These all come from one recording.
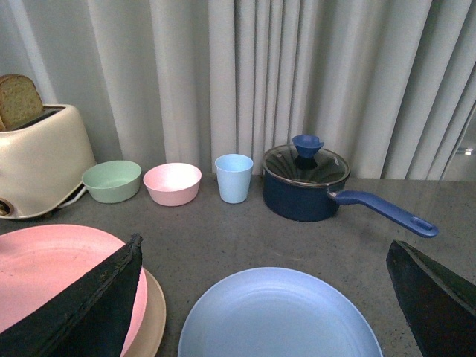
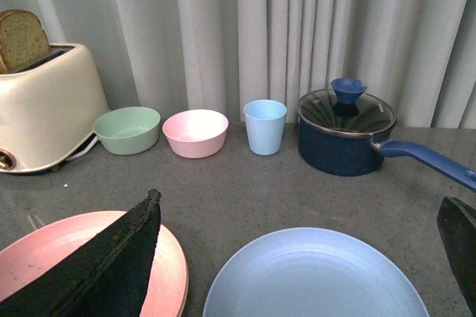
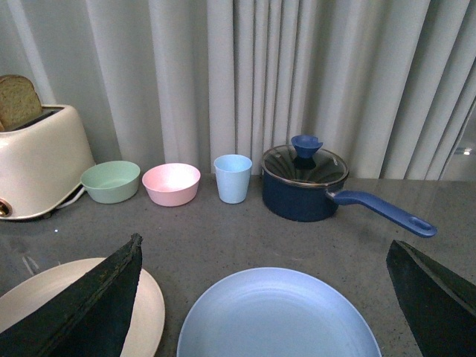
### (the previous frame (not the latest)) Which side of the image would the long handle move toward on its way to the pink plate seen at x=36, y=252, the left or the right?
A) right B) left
B

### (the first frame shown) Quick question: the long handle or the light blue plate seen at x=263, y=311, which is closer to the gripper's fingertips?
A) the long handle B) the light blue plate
B

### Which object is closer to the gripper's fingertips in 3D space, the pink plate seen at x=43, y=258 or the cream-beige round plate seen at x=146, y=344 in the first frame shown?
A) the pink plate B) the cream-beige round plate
B

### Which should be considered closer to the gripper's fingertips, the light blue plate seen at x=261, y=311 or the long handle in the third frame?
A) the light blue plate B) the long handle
A

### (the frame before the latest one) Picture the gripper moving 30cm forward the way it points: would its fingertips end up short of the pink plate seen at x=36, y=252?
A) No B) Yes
A

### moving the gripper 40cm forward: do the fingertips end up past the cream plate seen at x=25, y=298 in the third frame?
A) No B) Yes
B

